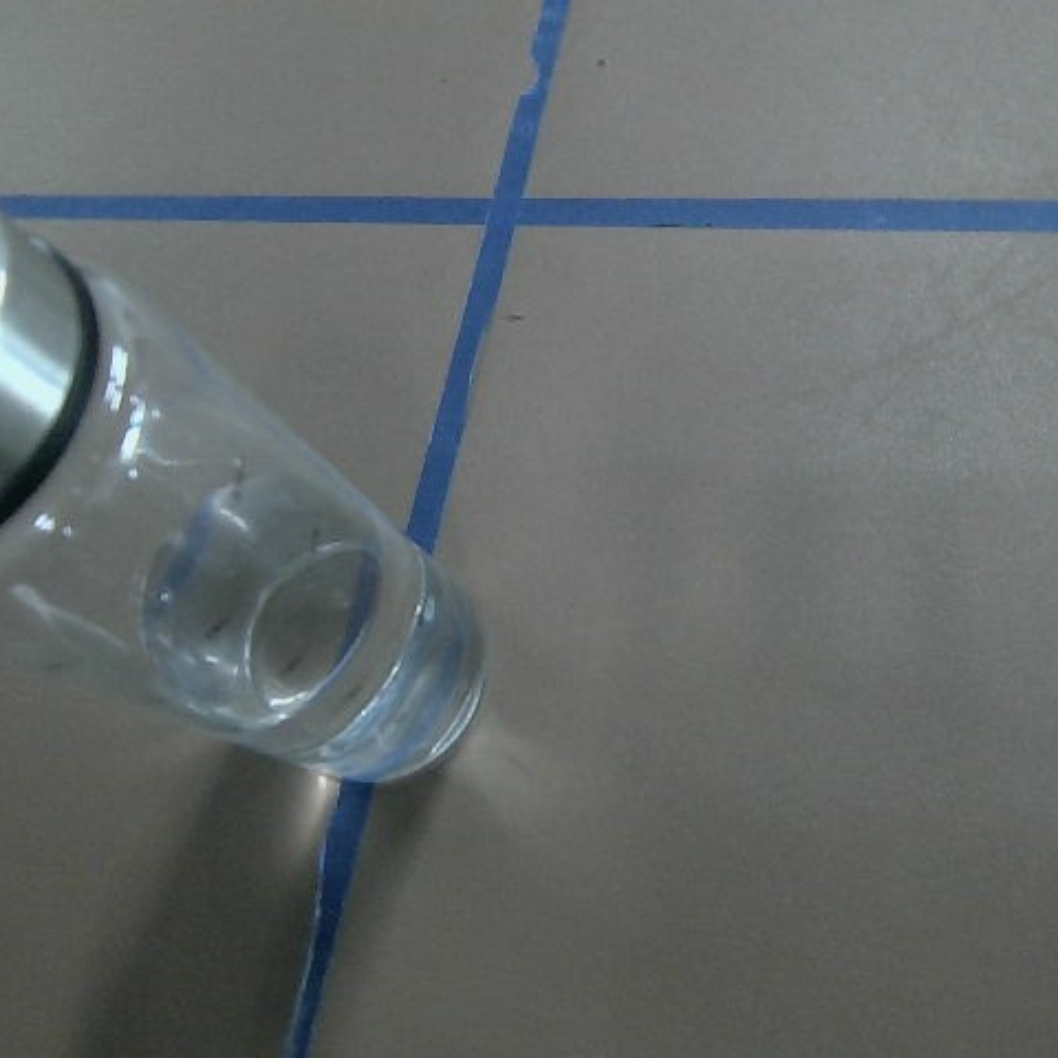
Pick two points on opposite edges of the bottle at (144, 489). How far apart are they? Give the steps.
True span ≈ 5.4 cm
Edges: (35, 670), (218, 368)
Span in pixels = √((218 - 35)² + (670 - 368)²) = 353 px
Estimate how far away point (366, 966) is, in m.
0.248
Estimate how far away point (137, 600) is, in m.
0.151
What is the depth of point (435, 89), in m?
0.345
